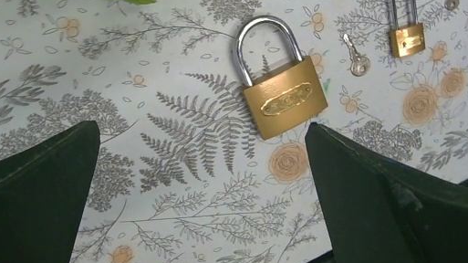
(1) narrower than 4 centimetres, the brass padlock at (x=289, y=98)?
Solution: no
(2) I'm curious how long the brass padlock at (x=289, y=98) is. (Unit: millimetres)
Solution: 99 millimetres
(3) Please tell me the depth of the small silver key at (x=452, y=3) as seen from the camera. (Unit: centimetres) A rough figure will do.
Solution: 34 centimetres
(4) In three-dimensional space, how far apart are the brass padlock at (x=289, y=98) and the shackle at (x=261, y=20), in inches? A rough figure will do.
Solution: 3 inches
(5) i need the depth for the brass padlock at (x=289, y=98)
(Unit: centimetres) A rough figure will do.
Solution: 31 centimetres
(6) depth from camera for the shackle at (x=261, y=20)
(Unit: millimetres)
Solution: 299 millimetres
